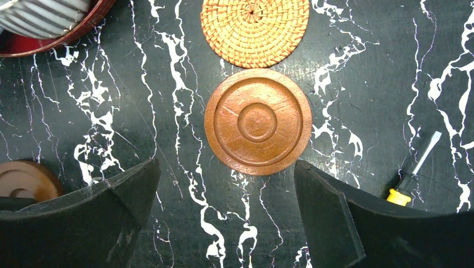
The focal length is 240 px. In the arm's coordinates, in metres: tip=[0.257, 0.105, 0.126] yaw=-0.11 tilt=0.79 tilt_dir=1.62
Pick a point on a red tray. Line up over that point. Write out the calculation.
Red tray: pixel (61, 40)
Where the gripper would land: (245, 143)
Gap right in the picture ≈ -0.186 m
Gap up in the picture ≈ 0.107 m
Picture right, in the arm's axes = (cos(yaw), sin(yaw)) = (cos(-0.11), sin(-0.11)) = (0.994, -0.110)
Picture up, in the arm's axes = (-sin(yaw), cos(yaw)) = (0.110, 0.994)
Move = gap right × picture right + gap up × picture up = -0.186 × (0.994, -0.110) + 0.107 × (0.110, 0.994) = (-0.173, 0.127) m
New position = tip + move = (0.257, 0.105) + (-0.173, 0.127) = (0.084, 0.232) m
Length of the move = √((-0.173)² + 0.127²) = 0.215 m
Lined up before moving (within 0.02 m)? 0.215 ≥ 0.02, so no
